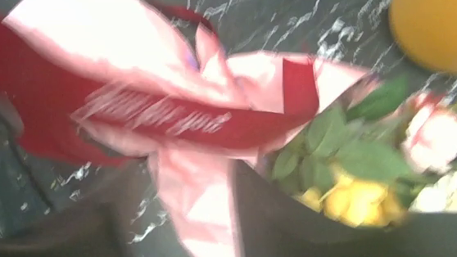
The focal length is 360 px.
The lateral offset of the pink paper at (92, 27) from the gripper fingertips is 9 cm left.
Moving straight along its axis, the tool tip reaches the level of the pink paper after 21 cm.
